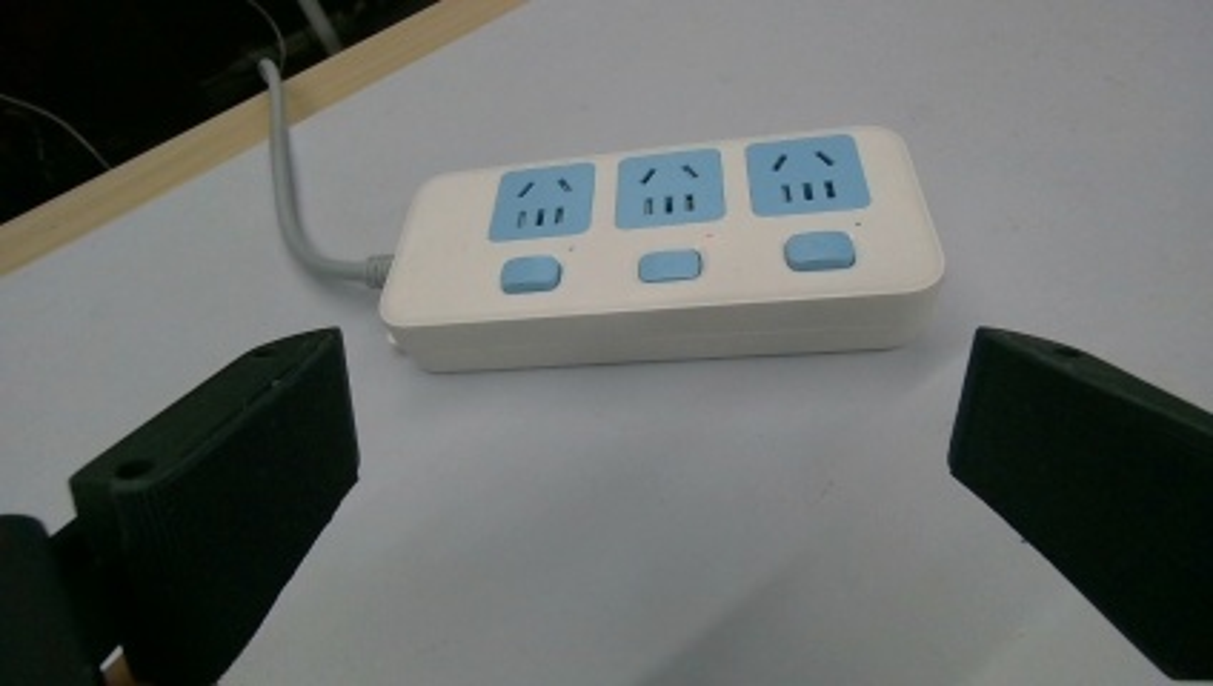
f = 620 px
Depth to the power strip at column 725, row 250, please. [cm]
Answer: approximately 18.2cm
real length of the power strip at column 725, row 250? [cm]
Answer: approximately 16.5cm
